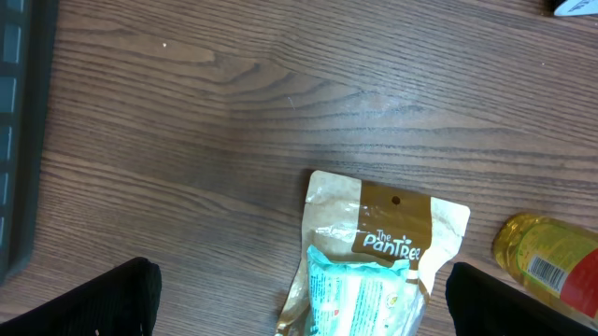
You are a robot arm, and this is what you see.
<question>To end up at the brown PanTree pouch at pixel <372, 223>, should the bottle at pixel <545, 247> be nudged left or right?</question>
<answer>left</answer>
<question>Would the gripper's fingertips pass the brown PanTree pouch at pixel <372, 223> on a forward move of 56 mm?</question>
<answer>No</answer>
